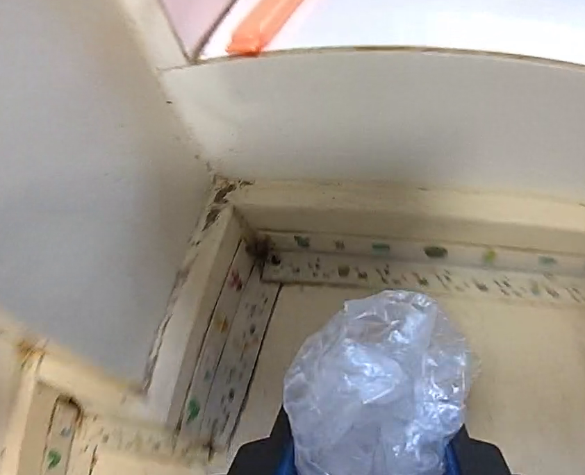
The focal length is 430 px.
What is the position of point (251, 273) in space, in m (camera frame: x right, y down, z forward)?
(-0.018, 0.015, 0.190)

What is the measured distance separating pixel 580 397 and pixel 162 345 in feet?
0.55

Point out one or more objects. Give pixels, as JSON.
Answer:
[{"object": "crumpled clear plastic bag", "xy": [378, 410]}]

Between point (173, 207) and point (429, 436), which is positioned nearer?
point (429, 436)

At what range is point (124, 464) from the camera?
157 millimetres

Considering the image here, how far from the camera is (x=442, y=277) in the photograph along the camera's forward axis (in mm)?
165

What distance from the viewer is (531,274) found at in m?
0.15

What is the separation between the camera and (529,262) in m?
0.16

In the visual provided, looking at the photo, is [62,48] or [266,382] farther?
[266,382]

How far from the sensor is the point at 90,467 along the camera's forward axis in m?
0.16

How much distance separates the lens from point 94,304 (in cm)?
15.3

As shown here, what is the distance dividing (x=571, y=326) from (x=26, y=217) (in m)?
0.20

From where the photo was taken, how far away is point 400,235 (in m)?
0.18

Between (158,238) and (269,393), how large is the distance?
7.9 cm

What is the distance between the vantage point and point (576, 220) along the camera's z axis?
0.15 meters

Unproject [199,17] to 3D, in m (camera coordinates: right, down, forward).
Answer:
(-0.045, -0.100, 0.175)

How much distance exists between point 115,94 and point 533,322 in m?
0.18

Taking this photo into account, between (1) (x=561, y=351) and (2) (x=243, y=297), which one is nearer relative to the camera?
(1) (x=561, y=351)
